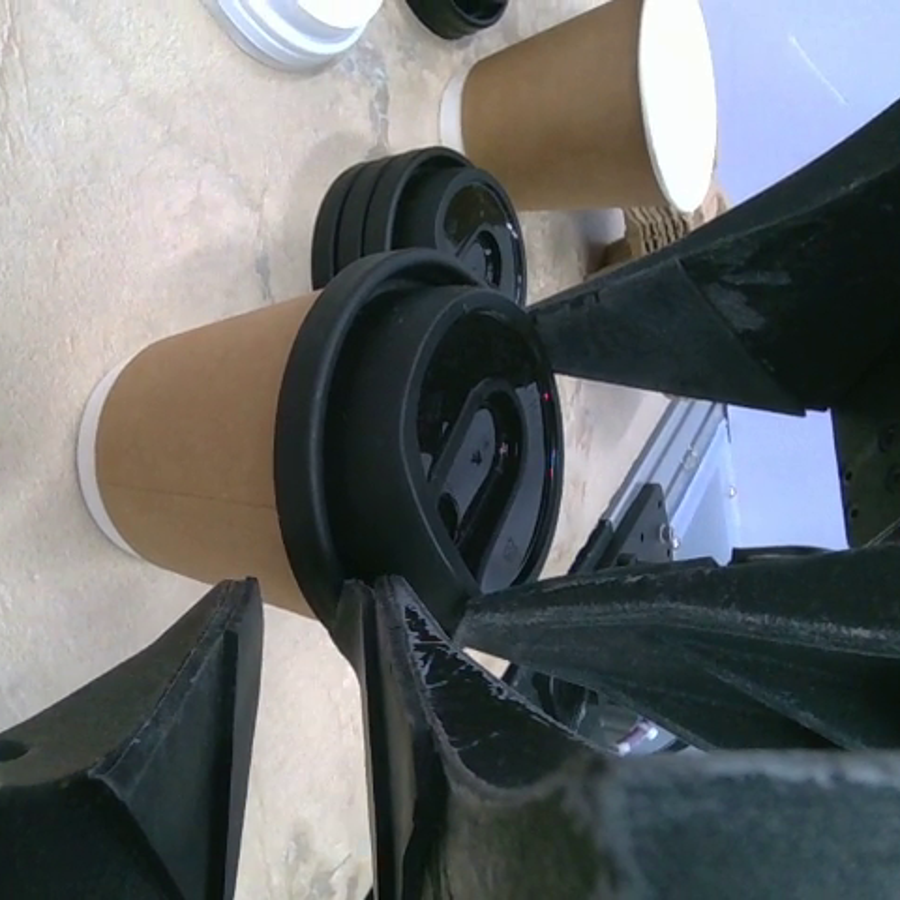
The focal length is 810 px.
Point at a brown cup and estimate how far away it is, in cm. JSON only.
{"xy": [584, 111], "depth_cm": 29.6}
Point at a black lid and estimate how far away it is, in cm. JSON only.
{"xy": [417, 404], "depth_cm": 14.6}
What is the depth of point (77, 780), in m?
0.055
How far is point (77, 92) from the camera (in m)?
0.206
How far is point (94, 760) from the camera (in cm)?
6.7
